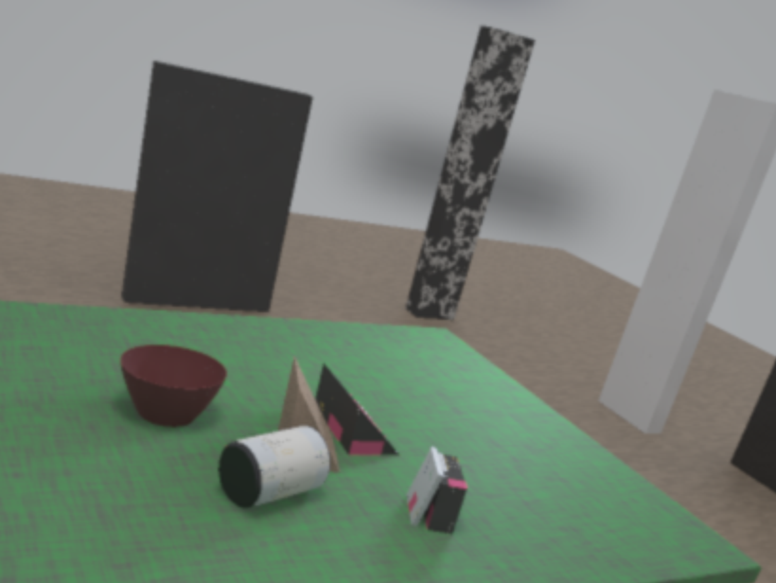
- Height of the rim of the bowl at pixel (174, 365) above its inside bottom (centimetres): 6
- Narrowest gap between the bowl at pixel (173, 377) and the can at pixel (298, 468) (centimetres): 11
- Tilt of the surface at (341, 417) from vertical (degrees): 0
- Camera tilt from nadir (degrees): 75
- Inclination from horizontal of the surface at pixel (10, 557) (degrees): 0
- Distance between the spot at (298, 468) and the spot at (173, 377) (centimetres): 28
